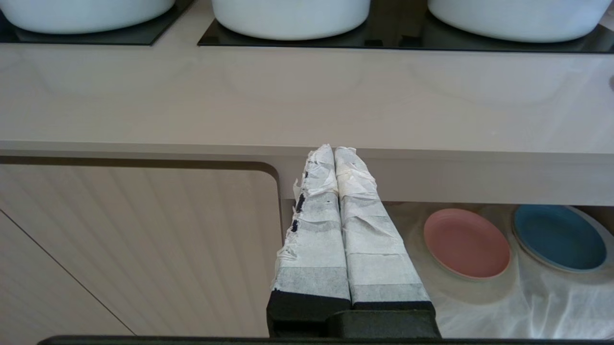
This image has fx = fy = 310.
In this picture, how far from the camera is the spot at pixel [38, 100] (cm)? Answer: About 42 centimeters
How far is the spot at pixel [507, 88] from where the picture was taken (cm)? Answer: About 45 centimeters
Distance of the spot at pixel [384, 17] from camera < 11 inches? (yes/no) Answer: No
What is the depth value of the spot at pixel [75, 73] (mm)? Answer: About 480 millimeters
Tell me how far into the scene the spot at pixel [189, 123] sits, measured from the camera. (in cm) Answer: About 38 centimeters
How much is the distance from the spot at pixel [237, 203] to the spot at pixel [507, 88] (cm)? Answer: About 42 centimeters
